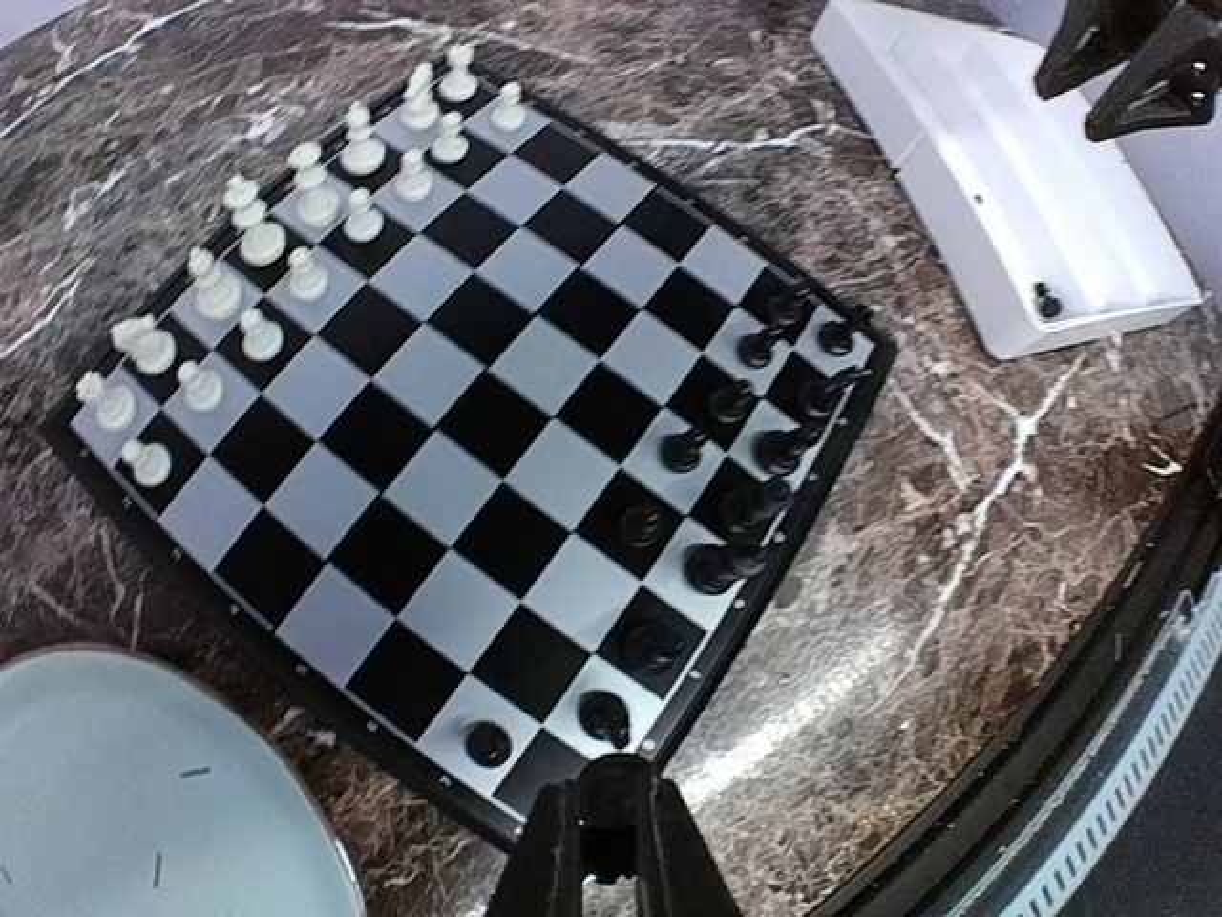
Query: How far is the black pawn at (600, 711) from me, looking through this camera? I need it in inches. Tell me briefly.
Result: 9 inches or so.
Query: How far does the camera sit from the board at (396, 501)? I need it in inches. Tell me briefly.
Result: It's 9 inches away.
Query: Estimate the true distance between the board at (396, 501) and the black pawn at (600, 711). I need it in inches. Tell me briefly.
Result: Somewhere around 4 inches.
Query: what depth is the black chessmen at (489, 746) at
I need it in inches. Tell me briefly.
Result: Roughly 8 inches.
